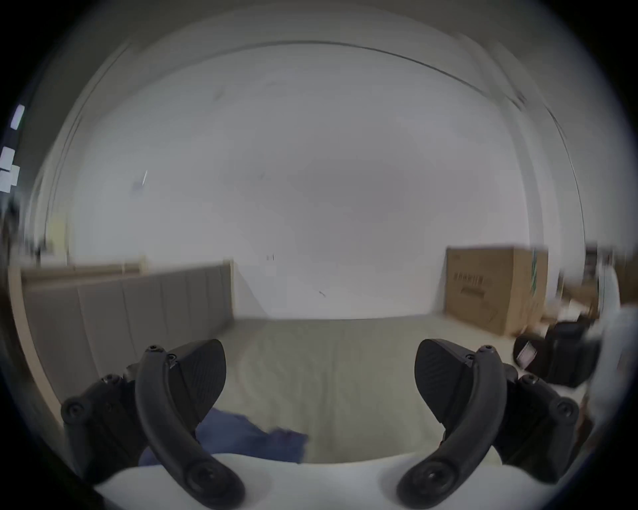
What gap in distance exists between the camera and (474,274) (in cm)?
91.9

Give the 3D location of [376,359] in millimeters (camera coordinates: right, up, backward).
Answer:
(232, -417, -668)

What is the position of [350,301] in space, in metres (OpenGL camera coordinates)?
(0.200, -0.301, -1.199)

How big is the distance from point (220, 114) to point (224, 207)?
894 mm

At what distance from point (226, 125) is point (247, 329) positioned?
1.527 meters

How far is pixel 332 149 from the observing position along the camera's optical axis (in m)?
1.183

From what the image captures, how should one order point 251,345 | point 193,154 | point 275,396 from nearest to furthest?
point 275,396, point 251,345, point 193,154

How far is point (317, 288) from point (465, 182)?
1476 millimetres

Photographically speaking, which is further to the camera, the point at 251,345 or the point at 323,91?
the point at 323,91

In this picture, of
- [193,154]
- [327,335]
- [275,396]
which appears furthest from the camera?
[193,154]

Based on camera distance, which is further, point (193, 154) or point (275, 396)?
point (193, 154)

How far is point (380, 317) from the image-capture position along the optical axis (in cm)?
120.3

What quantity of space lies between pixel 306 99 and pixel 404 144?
857 mm

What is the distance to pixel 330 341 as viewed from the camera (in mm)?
859

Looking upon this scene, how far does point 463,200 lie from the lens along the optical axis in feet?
3.919

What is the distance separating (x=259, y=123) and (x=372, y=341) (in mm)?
1633

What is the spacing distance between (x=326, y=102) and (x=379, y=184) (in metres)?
0.814

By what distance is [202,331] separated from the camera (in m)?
0.726

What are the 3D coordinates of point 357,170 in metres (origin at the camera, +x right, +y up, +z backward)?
(0.259, 0.580, -1.188)

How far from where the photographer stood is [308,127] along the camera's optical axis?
46.37 inches

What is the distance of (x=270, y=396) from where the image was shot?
451 mm

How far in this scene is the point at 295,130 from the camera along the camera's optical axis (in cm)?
117.7
